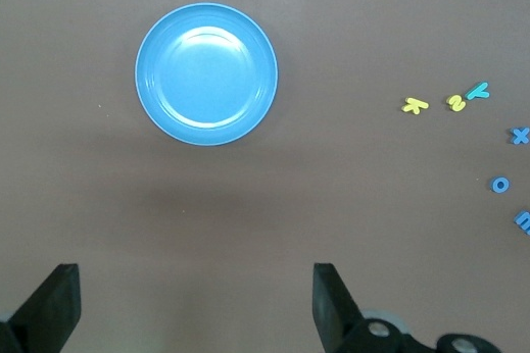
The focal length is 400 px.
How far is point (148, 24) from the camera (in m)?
0.558
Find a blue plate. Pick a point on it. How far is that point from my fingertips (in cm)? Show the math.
Where the fingertips would meet: at (197, 272), depth ≈ 16.4 cm
Blue plate: at (206, 72), depth ≈ 56.5 cm
Forward = object depth − fingertip depth = 56.5 − 16.4 = 40.1 cm
Right of the fingertips ≈ -1.2 cm
Down from the fingertips ≈ -13.3 cm
Straight-line distance = √(forward² + right² + down²) = √(40.1² + (-1.2)² + (-13.3)²) = 42.3 cm
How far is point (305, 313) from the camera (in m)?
0.641
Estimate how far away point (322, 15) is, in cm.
56.0
